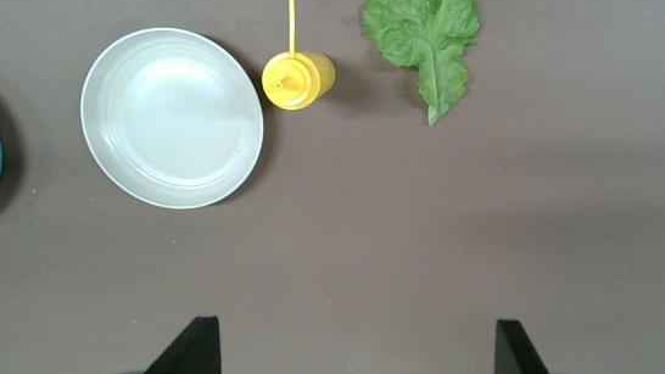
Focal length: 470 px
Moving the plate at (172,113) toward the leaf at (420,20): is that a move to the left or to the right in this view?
right
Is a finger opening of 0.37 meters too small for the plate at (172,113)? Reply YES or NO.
NO
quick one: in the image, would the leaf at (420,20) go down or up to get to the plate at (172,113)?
down
